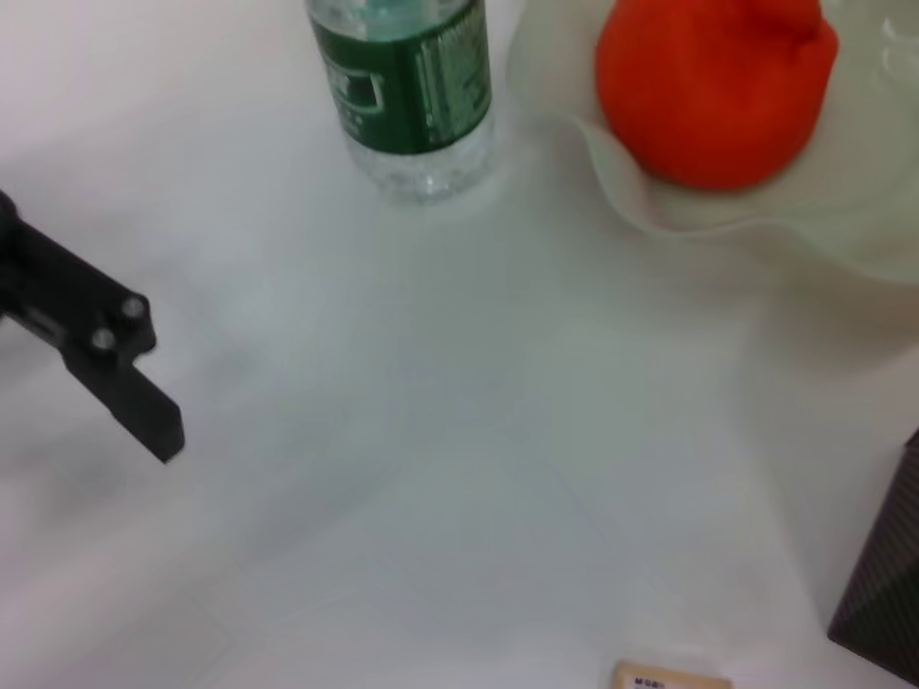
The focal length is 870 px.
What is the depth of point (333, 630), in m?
0.265
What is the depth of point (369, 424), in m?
0.299
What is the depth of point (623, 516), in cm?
27.5
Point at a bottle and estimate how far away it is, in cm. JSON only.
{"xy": [407, 61], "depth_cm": 28.1}
